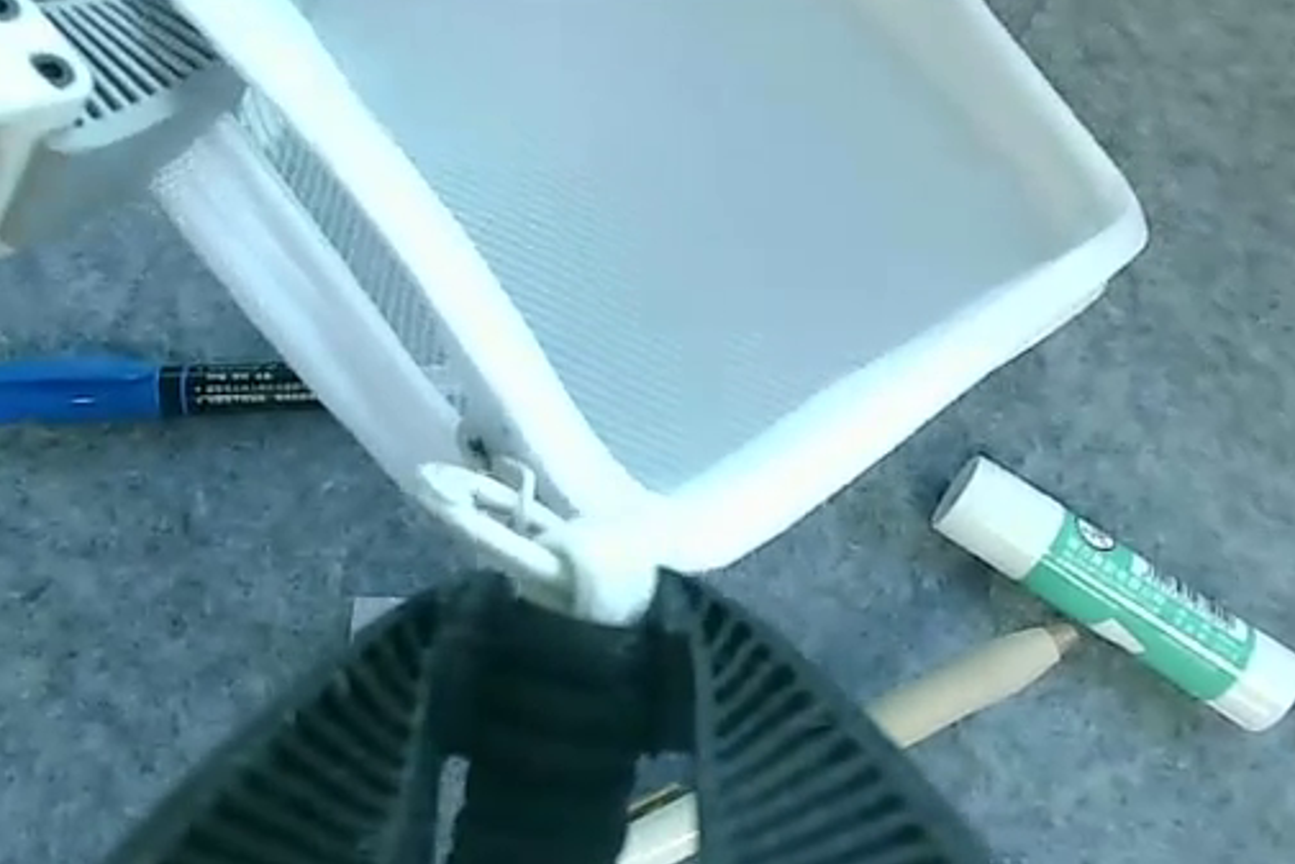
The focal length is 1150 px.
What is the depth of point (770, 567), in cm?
25.8
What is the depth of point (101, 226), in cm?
26.4
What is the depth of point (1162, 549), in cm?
27.1
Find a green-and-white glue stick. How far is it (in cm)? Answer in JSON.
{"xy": [996, 514], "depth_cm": 25.2}
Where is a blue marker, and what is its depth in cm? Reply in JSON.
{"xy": [83, 385], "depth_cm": 24.2}
